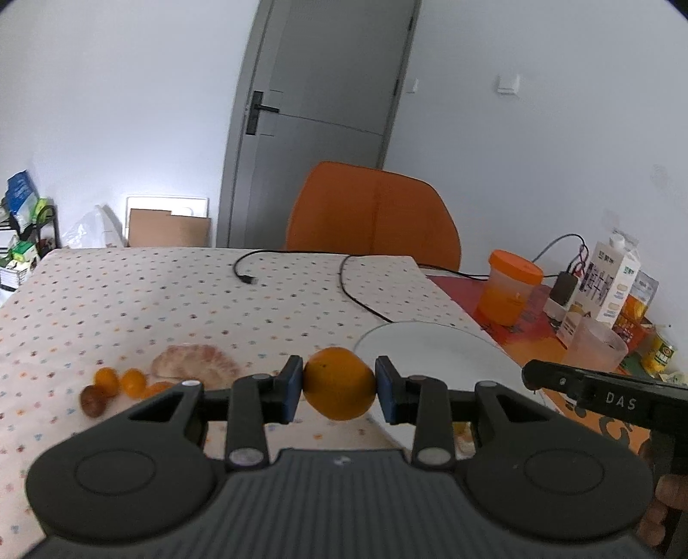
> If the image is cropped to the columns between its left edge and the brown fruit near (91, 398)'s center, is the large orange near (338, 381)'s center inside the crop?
no
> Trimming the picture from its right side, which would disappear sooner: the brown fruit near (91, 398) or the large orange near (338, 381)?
the large orange
